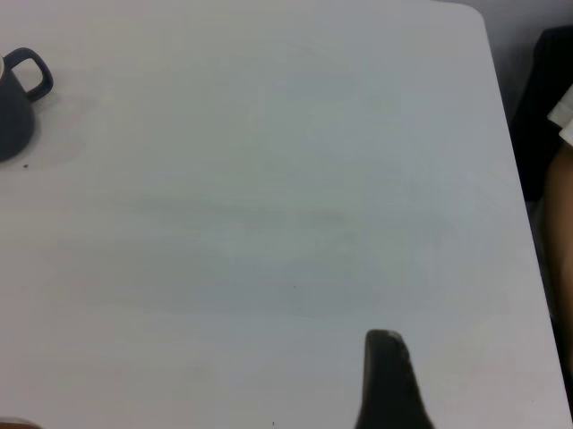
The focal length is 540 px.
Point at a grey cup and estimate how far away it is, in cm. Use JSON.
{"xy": [13, 107], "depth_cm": 51.8}
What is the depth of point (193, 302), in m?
0.486
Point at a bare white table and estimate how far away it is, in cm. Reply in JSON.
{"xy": [269, 224], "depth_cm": 53.2}
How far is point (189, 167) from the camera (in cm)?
56.1
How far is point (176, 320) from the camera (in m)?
0.477
